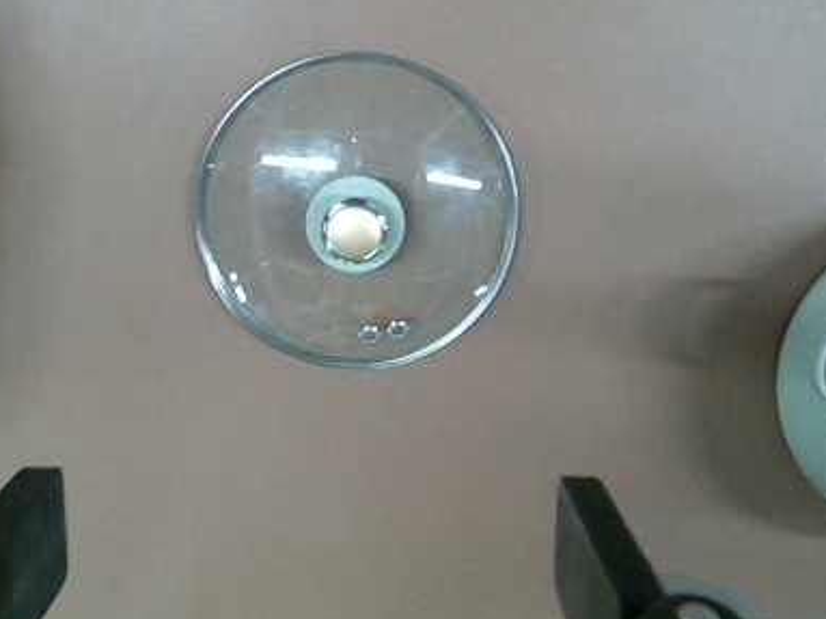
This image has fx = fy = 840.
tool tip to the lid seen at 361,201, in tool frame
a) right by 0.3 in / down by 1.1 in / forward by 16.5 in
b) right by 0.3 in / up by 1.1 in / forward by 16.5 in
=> b) right by 0.3 in / up by 1.1 in / forward by 16.5 in
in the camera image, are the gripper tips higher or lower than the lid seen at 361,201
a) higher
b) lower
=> b) lower
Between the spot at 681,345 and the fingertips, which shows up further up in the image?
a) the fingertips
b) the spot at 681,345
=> b) the spot at 681,345
